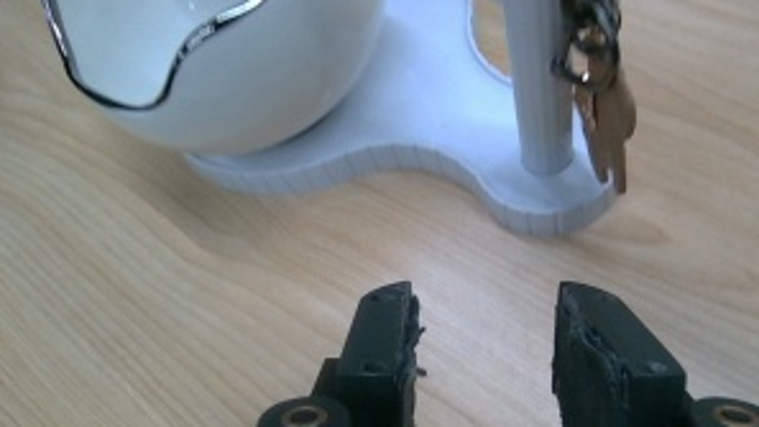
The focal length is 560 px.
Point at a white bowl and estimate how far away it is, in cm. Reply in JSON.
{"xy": [213, 70], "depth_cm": 17.7}
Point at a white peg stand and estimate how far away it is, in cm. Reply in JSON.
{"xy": [433, 116], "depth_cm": 23.4}
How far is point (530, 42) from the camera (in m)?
0.158
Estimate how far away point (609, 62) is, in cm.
14.9
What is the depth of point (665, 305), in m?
0.193
